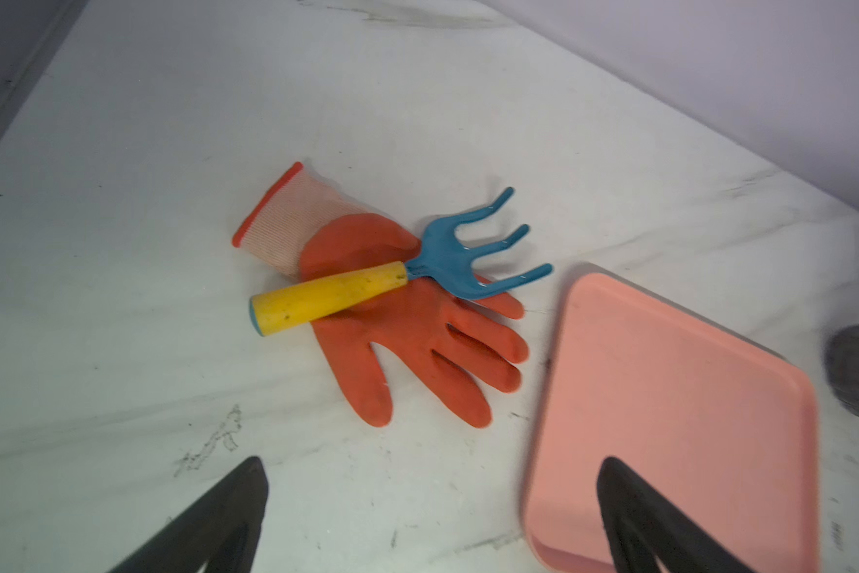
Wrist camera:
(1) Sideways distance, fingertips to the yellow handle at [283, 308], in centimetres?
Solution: left by 9.3 centimetres
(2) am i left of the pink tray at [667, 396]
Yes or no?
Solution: yes
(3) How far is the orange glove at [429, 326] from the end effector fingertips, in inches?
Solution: roughly 5.6 inches
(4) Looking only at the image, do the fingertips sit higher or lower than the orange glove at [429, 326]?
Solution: lower
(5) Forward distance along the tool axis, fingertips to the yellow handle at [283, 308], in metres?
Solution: roughly 0.111 metres
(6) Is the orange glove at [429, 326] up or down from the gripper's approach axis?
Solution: down
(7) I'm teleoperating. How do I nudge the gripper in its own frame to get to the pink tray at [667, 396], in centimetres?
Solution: right by 21.0 centimetres, down by 12.8 centimetres, forward by 16.4 centimetres
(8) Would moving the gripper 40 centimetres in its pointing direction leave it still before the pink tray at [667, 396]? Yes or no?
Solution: no
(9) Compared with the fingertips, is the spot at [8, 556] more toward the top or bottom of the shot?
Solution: bottom
